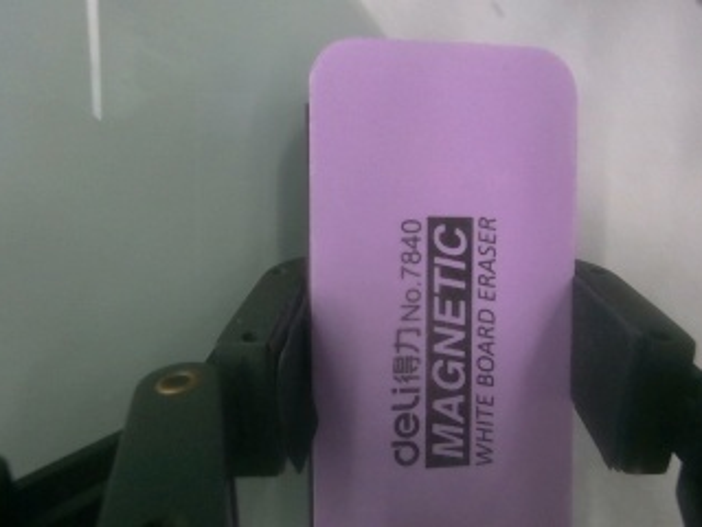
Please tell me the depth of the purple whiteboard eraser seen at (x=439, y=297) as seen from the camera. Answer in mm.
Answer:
78mm
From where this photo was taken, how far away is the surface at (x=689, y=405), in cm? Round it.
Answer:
6cm
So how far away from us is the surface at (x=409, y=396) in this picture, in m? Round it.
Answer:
0.08m
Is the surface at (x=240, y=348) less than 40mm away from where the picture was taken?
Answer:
No
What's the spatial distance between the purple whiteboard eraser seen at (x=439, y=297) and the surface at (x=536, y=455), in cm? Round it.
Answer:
3cm
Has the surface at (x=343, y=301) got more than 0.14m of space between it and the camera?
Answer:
No
